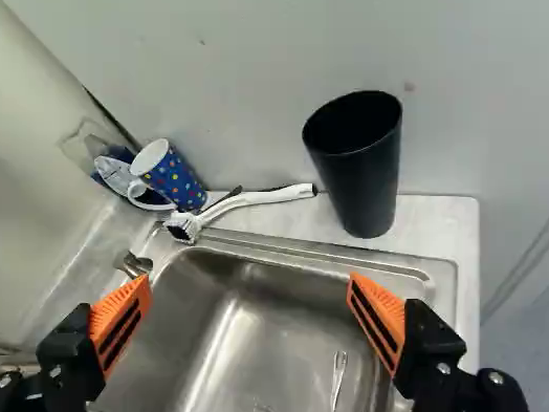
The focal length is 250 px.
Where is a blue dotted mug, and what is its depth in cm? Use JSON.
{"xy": [158, 165], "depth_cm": 43.3}
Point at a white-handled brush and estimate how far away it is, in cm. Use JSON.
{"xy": [184, 225], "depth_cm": 46.0}
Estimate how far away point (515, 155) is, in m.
0.244
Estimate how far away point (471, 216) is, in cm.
30.2
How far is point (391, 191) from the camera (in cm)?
27.6
